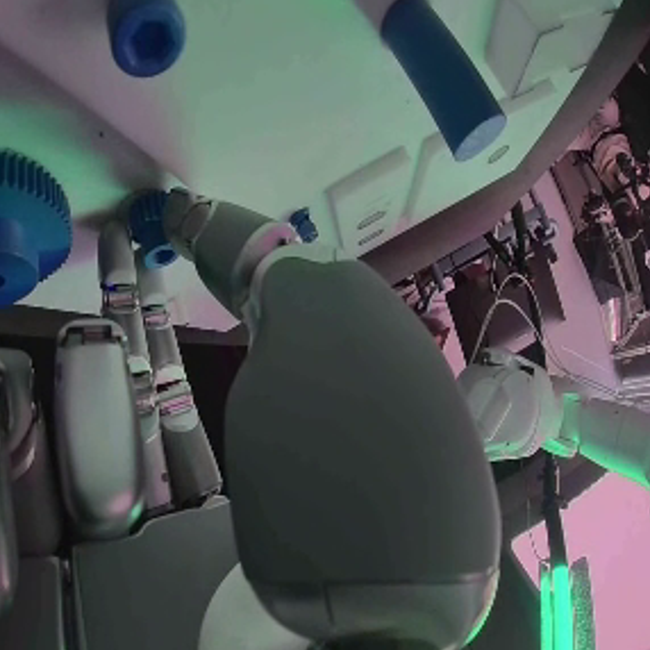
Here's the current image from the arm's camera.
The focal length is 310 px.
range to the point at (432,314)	61.4 inches
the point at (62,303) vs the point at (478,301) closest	The point at (62,303)
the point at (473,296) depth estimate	55.1 inches
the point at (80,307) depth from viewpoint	5.9 inches
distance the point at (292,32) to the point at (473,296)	59.2 inches
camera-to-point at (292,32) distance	2.8 inches
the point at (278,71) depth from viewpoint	3.3 inches
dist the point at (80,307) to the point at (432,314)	62.0 inches
